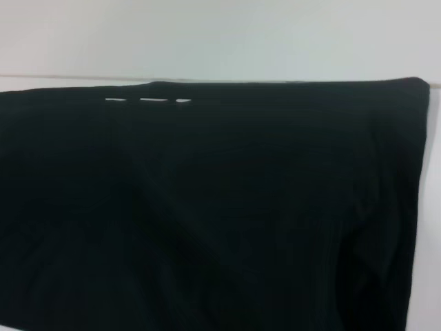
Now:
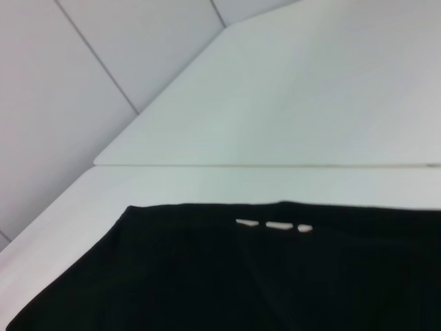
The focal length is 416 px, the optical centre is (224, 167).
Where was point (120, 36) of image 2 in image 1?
out of view
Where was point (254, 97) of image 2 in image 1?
out of view
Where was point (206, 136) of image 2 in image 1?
[33, 38]
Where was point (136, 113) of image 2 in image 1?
out of view
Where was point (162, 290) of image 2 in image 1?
out of view
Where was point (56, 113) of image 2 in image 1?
out of view
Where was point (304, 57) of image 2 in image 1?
out of view
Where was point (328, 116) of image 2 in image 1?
[183, 22]
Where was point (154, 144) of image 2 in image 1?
out of view
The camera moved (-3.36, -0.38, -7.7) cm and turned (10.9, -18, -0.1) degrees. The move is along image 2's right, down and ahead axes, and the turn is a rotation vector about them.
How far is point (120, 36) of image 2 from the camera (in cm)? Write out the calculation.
Same point in image 1: out of view, so can't triangulate
Estimated depth ≈ 100.3 cm
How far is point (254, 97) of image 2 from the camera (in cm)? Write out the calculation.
Same point in image 1: out of view, so can't triangulate
Estimated depth ≈ 75.4 cm
